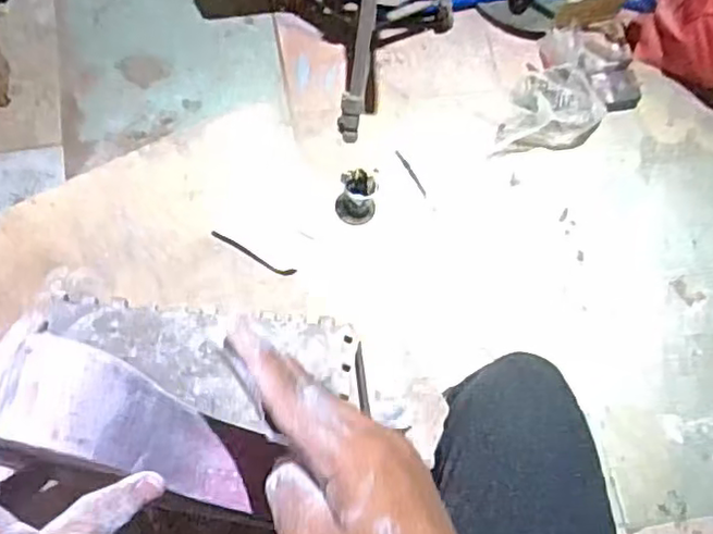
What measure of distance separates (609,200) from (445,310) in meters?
0.358

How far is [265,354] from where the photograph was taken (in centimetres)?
29.1

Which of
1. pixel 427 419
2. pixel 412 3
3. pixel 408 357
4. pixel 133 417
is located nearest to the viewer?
pixel 133 417

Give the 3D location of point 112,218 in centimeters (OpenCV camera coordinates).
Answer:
(-25.7, -4.9, 71.5)

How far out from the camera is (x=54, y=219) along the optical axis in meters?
0.709

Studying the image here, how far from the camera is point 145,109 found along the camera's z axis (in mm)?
1239

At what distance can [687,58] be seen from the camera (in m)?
1.290

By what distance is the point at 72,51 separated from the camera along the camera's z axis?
1.276m

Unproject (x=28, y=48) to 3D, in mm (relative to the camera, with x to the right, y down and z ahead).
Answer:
(-598, -390, 1265)

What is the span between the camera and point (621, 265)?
1.222 metres

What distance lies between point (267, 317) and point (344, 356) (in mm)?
87

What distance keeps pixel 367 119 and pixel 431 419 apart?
0.742 metres

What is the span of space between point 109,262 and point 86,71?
2.344 ft

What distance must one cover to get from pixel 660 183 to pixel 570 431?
835 mm

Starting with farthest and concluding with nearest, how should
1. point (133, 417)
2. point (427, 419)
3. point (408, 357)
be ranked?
point (408, 357)
point (427, 419)
point (133, 417)

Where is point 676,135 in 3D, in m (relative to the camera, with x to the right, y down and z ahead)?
(0.569, -0.227, 1.314)

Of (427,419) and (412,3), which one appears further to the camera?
(412,3)

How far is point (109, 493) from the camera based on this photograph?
0.922ft

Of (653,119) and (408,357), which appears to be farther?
(653,119)

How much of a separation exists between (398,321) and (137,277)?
1.918 ft

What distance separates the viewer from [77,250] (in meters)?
0.696

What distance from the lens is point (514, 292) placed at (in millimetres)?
1193

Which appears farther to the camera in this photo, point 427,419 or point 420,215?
point 420,215
